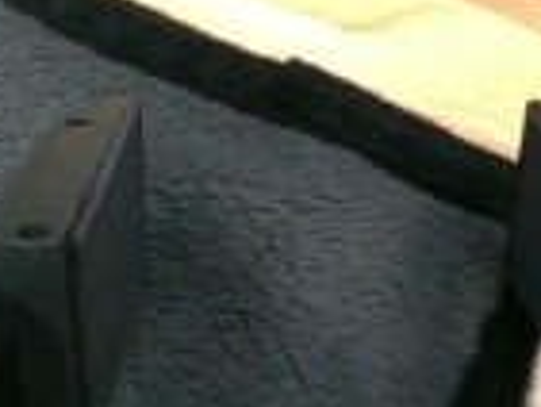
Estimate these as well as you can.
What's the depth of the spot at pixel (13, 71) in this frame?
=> Somewhere near 13.3 centimetres.
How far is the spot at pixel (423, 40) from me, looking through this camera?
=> It's 13.8 centimetres away.
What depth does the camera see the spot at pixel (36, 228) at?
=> I'd say 7.1 centimetres.
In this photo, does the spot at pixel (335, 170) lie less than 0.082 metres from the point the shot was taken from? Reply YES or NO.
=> NO.
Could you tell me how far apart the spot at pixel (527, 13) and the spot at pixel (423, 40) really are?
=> Approximately 1.9 centimetres.
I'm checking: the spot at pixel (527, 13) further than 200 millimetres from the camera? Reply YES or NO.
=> NO.
